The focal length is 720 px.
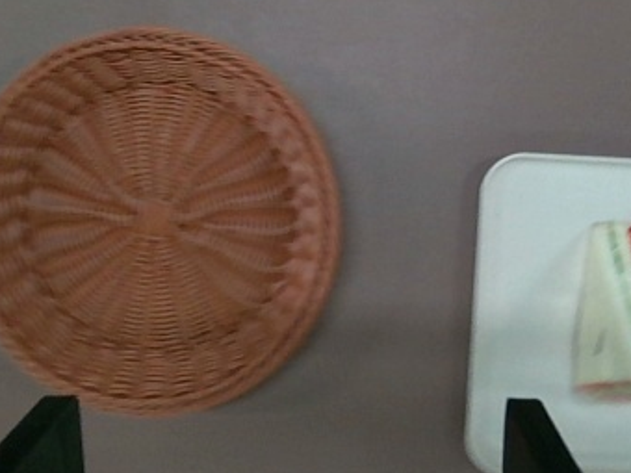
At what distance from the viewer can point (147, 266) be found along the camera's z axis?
0.590 meters

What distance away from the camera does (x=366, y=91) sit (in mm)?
580

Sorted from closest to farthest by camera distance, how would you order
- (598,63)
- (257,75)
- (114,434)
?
(257,75)
(598,63)
(114,434)

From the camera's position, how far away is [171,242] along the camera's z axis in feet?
1.922

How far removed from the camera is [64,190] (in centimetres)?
59.2

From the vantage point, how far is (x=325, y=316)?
60.1 centimetres

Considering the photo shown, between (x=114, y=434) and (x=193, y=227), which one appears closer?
(x=193, y=227)

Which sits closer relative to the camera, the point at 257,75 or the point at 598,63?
the point at 257,75

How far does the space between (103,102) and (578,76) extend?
38.6cm

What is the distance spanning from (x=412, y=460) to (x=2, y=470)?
52.4 centimetres

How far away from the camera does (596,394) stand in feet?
1.952

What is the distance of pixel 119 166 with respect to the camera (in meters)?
0.583

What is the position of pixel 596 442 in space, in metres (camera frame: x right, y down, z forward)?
(0.233, 0.170, 0.598)

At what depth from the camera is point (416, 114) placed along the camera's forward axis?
0.580 meters

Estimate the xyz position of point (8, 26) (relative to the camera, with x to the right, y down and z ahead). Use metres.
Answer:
(-0.252, -0.173, 0.591)

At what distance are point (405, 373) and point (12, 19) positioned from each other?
1.431 feet

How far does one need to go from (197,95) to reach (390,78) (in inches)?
6.14
